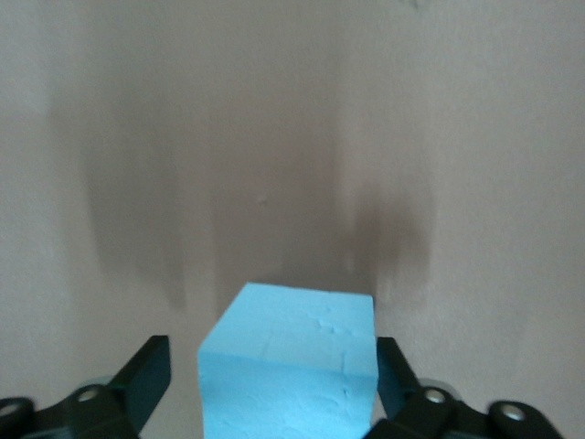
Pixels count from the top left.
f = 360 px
Prompt: Distance from camera: which is greater, pixel (x=250, y=277) or pixel (x=390, y=420)?
Response: Pixel (x=250, y=277).

Prompt: Can you tell how far pixel (x=561, y=187) is from the camera, in inches?
Response: 5.6 inches.

Prompt: Say how far pixel (x=250, y=277) is from pixel (x=469, y=352). Answer in inches.
Response: 4.2 inches.

Prompt: Depth estimate for pixel (x=469, y=352), please. Answer in inches.
Response: 6.4 inches.

Prompt: I'd like to know the distance between pixel (x=561, y=359) and pixel (x=390, y=420). Answer in inches.
Response: 4.6 inches.

Prompt: How far away does pixel (x=164, y=251) sit from the point where this was shot, in inches?
Response: 6.9 inches.

Prompt: Estimate the distance from the camera to pixel (x=561, y=359). Answer in inches.
Response: 6.2 inches.

